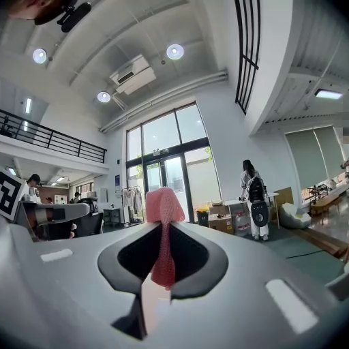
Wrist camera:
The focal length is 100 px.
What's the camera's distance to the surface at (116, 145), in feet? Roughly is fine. 14
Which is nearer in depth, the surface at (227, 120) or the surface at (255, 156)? surface at (255, 156)
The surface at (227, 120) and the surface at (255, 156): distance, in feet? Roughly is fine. 4
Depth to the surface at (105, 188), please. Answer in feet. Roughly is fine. 14
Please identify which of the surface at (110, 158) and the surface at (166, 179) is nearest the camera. surface at (166, 179)
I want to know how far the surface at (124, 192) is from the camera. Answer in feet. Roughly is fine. 12
